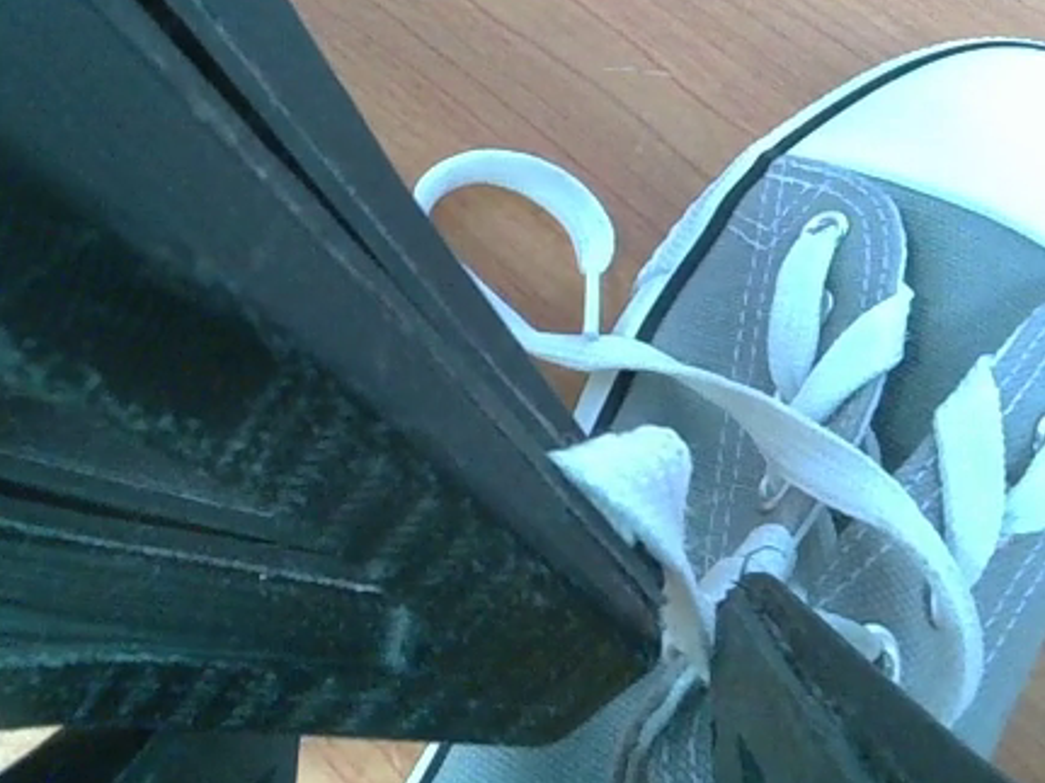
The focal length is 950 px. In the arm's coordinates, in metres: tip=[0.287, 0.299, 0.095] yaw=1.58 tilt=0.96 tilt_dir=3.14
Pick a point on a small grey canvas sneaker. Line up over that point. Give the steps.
Small grey canvas sneaker: pixel (876, 389)
Spot straight below the gripper: (504, 628)
Offset right in the picture ≈ 0.054 m
Offset up in the picture ≈ 0.039 m
Picture right, in the arm's axes = (cos(yaw), sin(yaw)) = (cos(1.58), sin(1.58)) = (-0.009, 1.000)
Picture up, in the arm's axes = (-sin(yaw), cos(yaw)) = (-1.000, -0.009)
Move = offset right × picture right + offset up × picture up = 0.054 × (-0.009, 1.000) + 0.039 × (-1.000, -0.009) = (-0.039, 0.054) m
Target = tip + move = (0.287, 0.299) + (-0.039, 0.054) = (0.248, 0.353) m
Length of the move = √((-0.039)² + 0.054²) = 0.067 m
Lined up already (within 0.02 m)? 0.067 ≥ 0.02, so no
